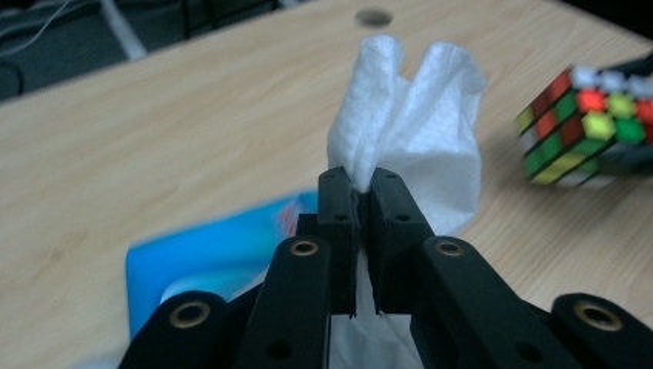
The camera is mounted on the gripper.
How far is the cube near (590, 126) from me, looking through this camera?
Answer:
about 7.7 in
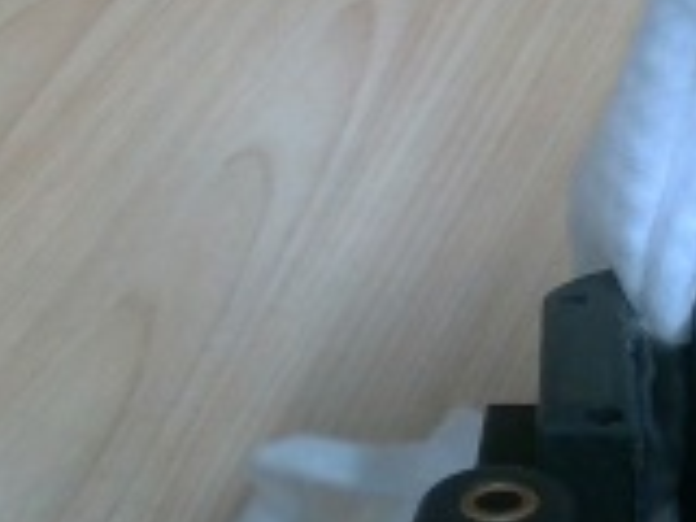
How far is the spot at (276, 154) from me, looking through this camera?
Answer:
about 8.9 in
